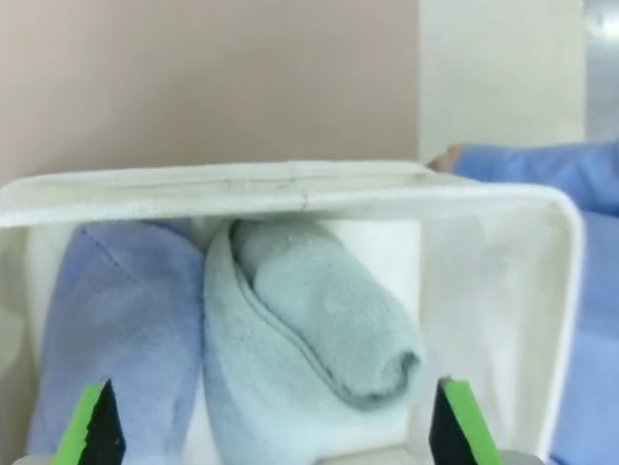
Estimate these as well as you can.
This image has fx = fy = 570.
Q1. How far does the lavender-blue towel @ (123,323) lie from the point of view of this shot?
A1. The lavender-blue towel @ (123,323) sits about 26.4 centimetres away.

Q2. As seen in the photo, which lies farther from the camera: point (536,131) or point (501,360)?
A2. Point (536,131) lies farther out.

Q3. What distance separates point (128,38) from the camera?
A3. Looks like 30.3 centimetres.

